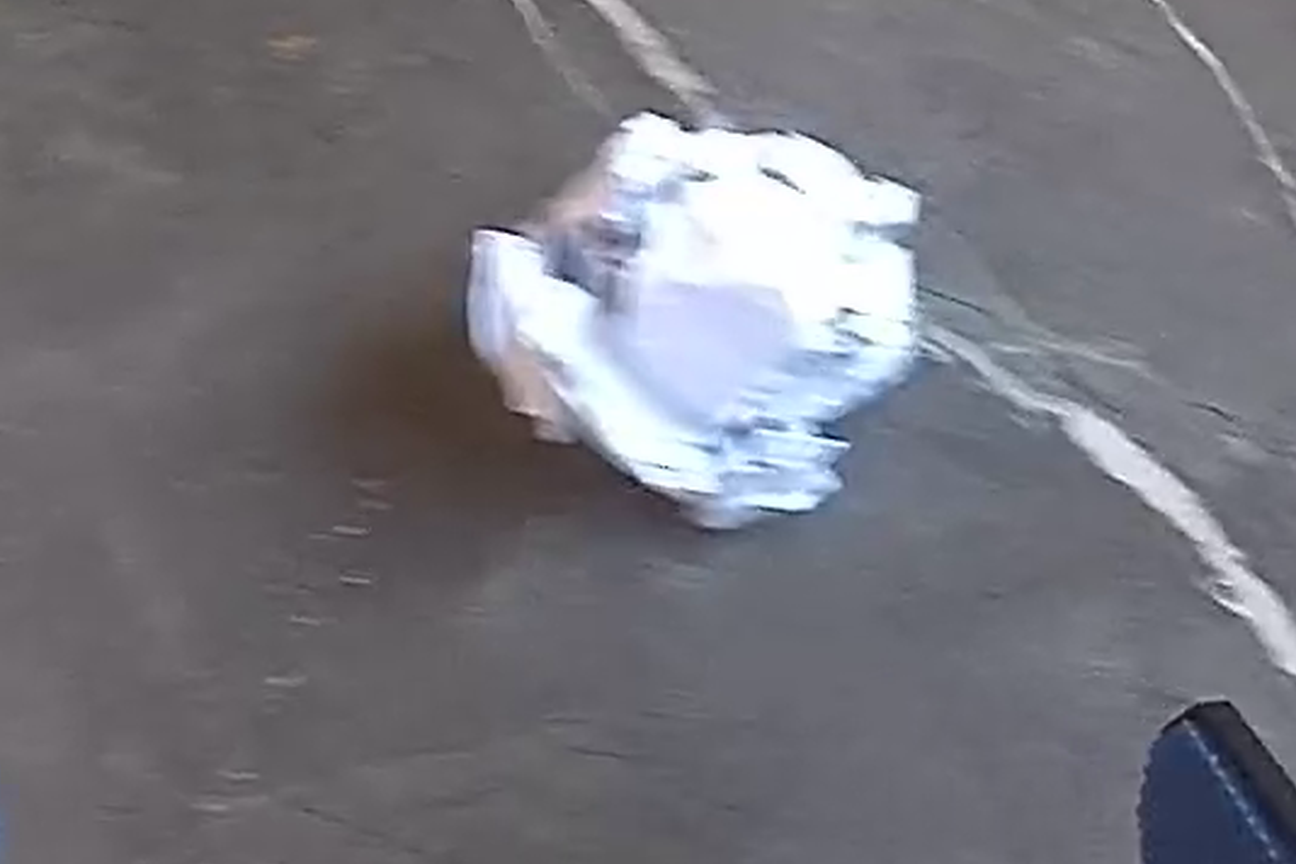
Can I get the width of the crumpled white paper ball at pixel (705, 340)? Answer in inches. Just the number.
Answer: 2.0
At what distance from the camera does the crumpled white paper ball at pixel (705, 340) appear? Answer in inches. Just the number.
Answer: 7.1
